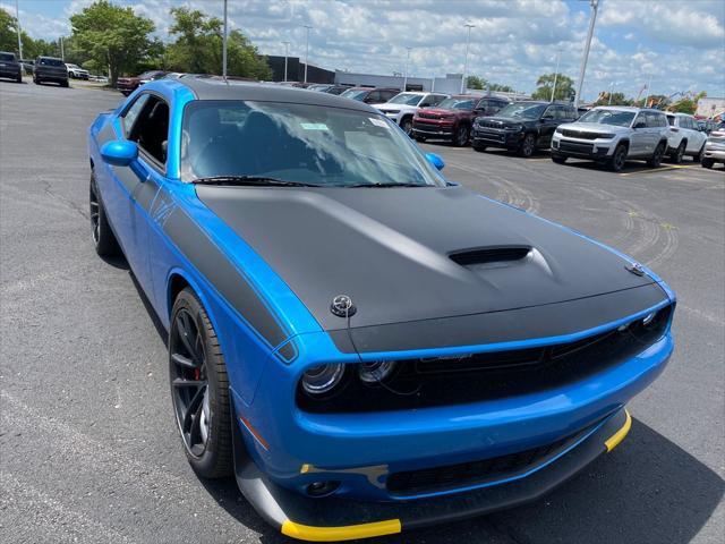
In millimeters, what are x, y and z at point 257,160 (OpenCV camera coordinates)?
(-566, -602, 3148)

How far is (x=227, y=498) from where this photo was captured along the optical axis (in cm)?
235

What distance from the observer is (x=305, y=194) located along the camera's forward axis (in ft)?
9.39

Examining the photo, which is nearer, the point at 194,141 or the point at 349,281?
the point at 349,281

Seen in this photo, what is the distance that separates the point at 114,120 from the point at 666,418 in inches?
179

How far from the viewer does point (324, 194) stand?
2.91 metres

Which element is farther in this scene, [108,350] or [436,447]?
[108,350]

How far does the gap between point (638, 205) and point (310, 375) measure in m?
10.4

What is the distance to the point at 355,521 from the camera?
74.7 inches

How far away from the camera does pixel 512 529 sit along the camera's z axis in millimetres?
2305

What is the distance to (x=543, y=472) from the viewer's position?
2.20 meters

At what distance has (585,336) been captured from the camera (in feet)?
6.71

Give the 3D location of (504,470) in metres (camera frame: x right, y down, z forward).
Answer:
(0.51, 0.71, 2.07)

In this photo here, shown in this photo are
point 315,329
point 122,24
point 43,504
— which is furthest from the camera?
point 122,24

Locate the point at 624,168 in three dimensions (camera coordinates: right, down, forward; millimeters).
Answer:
(8074, -3191, 17953)

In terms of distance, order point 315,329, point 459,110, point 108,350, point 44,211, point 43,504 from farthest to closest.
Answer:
point 459,110
point 44,211
point 108,350
point 43,504
point 315,329

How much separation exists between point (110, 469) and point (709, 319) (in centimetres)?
463

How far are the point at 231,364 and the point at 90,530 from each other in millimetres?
856

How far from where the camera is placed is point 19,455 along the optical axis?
253 centimetres

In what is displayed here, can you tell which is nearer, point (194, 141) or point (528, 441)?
point (528, 441)

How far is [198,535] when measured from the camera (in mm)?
2158

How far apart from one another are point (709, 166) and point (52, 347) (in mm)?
22232

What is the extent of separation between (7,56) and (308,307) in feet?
144
